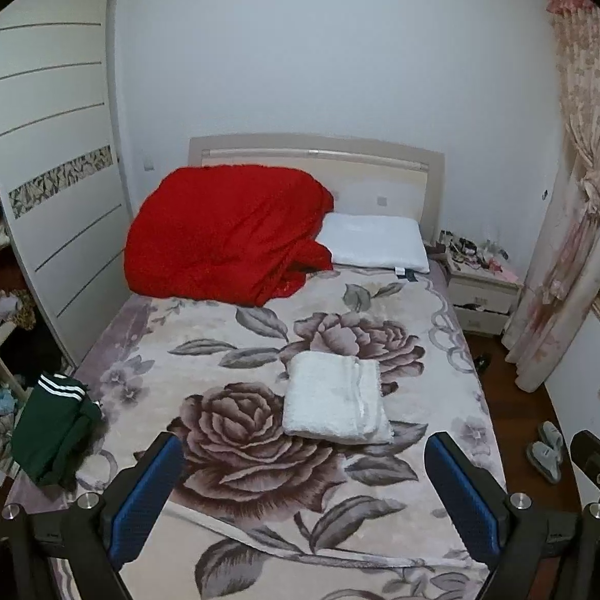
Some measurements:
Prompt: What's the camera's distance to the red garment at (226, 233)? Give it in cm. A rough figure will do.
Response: 119

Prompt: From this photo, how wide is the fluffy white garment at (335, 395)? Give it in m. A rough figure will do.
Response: 0.25

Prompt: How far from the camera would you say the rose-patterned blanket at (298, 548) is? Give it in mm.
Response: 584

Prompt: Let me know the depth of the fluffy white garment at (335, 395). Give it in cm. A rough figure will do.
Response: 80

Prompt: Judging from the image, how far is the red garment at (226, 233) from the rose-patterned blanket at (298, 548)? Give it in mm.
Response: 1119

